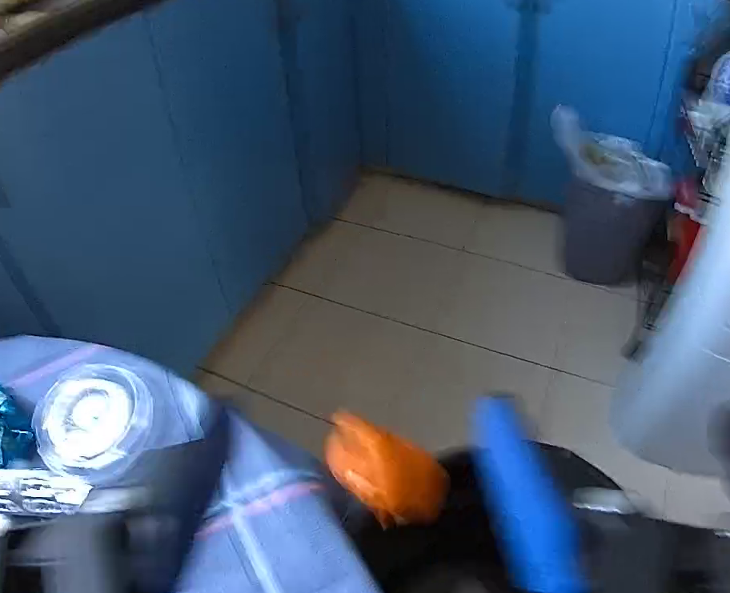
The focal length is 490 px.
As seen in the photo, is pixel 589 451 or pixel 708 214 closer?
pixel 708 214

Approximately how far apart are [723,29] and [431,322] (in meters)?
0.983

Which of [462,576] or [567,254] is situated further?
[567,254]

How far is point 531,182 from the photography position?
4.379ft

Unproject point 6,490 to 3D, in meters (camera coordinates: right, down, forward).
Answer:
(-0.200, 0.110, 0.207)

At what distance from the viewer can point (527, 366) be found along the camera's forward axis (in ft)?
3.367

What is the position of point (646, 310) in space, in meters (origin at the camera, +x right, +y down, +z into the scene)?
(0.606, 0.033, 0.942)

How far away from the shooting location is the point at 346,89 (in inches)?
50.04

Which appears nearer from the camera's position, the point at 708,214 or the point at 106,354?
the point at 106,354

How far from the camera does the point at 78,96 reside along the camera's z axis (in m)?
0.562

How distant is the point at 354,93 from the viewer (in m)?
1.323

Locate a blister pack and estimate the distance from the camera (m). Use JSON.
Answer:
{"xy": [22, 490], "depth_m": 0.209}

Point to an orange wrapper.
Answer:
[390,478]

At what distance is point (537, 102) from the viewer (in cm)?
116.0

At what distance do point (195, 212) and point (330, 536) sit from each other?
0.774 m

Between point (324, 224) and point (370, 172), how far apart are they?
0.304m

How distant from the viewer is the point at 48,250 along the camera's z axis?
0.599m

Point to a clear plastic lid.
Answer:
[94, 422]

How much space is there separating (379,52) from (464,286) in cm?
68.4

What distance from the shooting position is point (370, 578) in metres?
0.215
